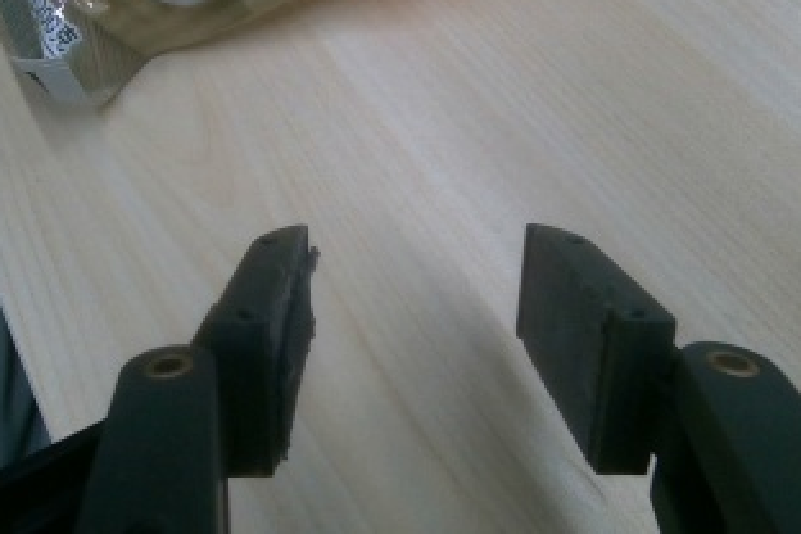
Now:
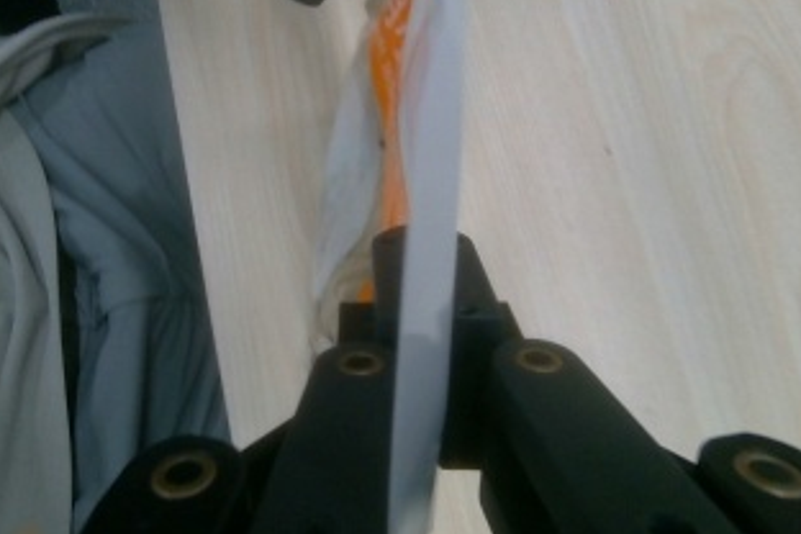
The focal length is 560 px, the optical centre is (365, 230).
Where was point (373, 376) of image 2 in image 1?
on the gripper
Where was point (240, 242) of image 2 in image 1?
[7, 121]
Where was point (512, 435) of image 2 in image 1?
on the gripper
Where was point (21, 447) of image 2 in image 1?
out of view
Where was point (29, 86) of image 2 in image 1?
out of view
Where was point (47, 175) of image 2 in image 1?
out of view
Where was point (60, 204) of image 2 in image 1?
out of view
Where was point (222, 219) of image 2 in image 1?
out of view
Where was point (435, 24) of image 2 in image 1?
moved
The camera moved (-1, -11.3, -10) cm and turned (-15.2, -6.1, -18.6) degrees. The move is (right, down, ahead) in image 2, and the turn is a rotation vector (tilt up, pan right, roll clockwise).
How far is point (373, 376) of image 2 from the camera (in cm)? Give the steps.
In image 1: it moves with the camera, so can't triangulate
Depth by eye ≈ 7.1 cm
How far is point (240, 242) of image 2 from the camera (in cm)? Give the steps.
In image 1: (7, 121)
Lens distortion: small
Without the rotation = (7, 121) rotated by (15.2, 6.1, 18.6) degrees = (129, -142)
Parallax in y = -142 - 242 = -384 px
Pixels from centre = -142 - 230 = -372 px
Depth = (focal length * move down - pixels from centre * move ahead) / parallax = (560 * (-11.3) - (-372) * (-10)) / (-384) = (-6328 - 3720) / (-384) = -10048 / (-384) = 26.2 cm
